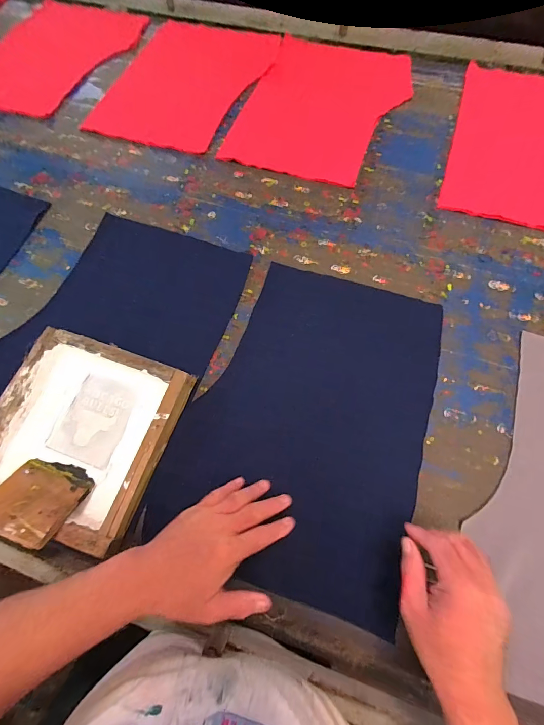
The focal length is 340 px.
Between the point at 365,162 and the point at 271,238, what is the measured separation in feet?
0.893

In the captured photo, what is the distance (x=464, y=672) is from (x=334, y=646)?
0.197 m

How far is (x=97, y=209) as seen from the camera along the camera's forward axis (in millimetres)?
662

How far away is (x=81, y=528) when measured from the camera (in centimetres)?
42.5

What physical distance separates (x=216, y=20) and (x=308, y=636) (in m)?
1.391

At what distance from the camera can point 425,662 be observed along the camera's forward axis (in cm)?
31.0

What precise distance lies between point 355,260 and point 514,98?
22.64 inches

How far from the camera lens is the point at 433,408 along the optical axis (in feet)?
1.660

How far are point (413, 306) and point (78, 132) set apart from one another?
81.0 centimetres

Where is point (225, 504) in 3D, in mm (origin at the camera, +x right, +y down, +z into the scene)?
(-57, 173, 410)

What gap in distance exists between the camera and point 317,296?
596mm

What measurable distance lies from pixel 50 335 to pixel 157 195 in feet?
1.150

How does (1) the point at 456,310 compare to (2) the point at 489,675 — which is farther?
(1) the point at 456,310

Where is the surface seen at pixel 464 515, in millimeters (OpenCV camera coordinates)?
(258, 205, 452)

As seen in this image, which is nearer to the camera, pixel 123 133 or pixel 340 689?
pixel 340 689

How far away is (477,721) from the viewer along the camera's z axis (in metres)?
0.280

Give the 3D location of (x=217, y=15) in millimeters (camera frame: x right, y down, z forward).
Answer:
(-149, -942, 915)

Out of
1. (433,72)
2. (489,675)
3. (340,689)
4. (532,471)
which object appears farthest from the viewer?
(433,72)

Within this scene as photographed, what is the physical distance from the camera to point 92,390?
1.736ft

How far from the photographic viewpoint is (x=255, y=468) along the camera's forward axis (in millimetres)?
511

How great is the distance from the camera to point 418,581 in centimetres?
34.6

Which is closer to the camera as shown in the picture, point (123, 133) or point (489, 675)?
point (489, 675)

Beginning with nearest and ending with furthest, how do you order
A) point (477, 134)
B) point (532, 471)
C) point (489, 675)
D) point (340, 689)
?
point (489, 675)
point (340, 689)
point (532, 471)
point (477, 134)
